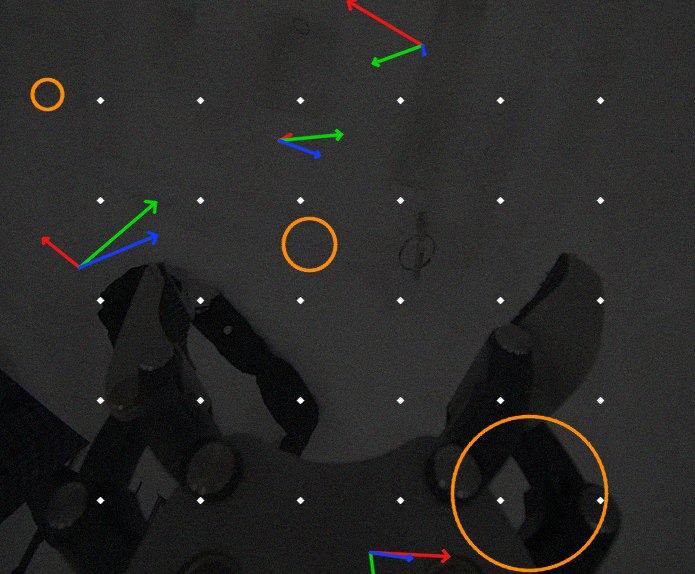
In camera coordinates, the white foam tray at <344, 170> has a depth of 0.182m.
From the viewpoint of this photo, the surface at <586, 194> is 0.175m away.
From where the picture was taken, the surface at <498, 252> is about 0.167m away.
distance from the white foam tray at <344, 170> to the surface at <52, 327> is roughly 0.429m
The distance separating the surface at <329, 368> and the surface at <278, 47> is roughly 0.229m.
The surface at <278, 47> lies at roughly 0.170m from the camera.
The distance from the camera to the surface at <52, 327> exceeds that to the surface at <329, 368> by 0.115m.
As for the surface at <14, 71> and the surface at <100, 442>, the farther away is the surface at <14, 71>.
